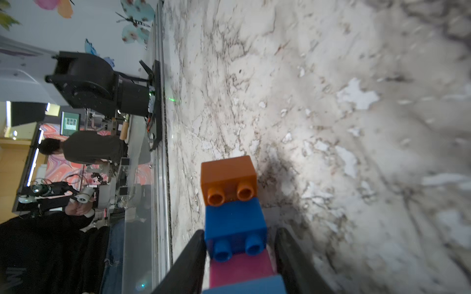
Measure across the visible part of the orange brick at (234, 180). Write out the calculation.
Real size ≈ 3.1 cm
Opposite edges: (200, 185), (256, 177)
Size in the image = √((256 − 200)² + (185 − 177)²) = 57 px
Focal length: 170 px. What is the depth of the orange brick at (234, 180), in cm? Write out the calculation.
Distance from the camera = focal length × real size ÷ size in the image = 170 × 3.1 ÷ 57 = 9.2 cm
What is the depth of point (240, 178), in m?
0.091
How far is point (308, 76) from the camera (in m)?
0.094
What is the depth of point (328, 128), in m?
0.083
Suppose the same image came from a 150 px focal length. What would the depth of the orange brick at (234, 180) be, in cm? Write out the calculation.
Distance from the camera = focal length × real size ÷ size in the image = 150 × 3.1 ÷ 57 = 8.2 cm
